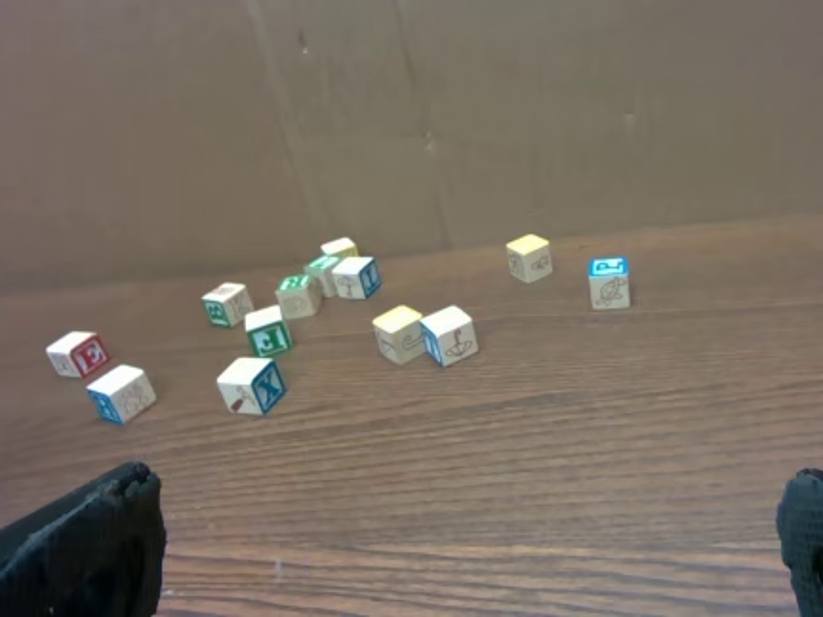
Seen from the camera, is the motion left or right when the hand shifts sideways from where the whitish cube at [450, 343] is to where the small letter cube at [608, 267] is? right
Suppose the picture is mirrored left-to-right. Is the small letter cube at [608, 267] then to the right or left of the whitish cube at [450, 343]? left
